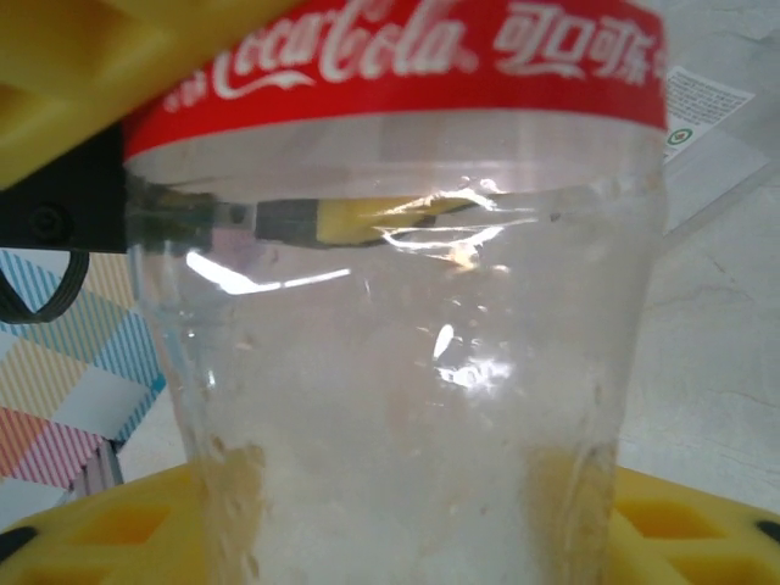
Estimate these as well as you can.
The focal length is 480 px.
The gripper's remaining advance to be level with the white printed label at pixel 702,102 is 11.3 inches.
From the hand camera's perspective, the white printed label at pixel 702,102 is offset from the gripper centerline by 1.8 inches up.
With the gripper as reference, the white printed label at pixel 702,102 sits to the right.
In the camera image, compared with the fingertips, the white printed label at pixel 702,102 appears higher.
